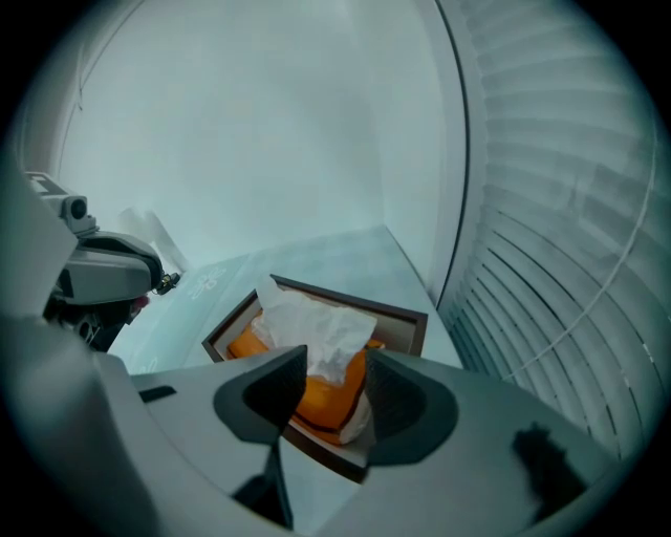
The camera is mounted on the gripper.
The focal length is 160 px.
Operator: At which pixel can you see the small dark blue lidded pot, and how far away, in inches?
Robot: This photo doesn't show any small dark blue lidded pot.
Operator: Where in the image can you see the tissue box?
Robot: (404, 314)
